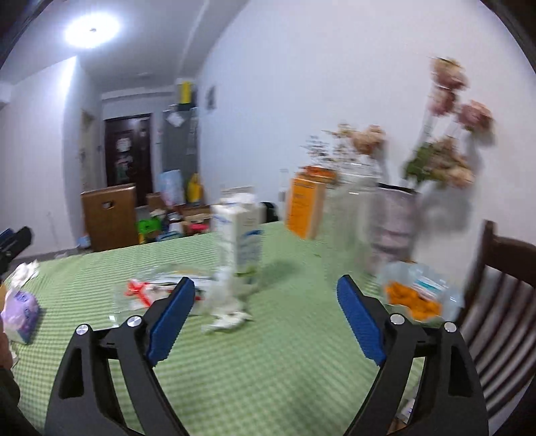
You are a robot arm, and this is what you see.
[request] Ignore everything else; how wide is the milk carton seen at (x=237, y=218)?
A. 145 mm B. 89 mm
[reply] B
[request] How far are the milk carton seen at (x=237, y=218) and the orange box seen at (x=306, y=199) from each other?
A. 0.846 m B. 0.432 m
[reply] B
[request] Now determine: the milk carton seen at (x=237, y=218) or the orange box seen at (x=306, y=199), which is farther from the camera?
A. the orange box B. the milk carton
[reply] A
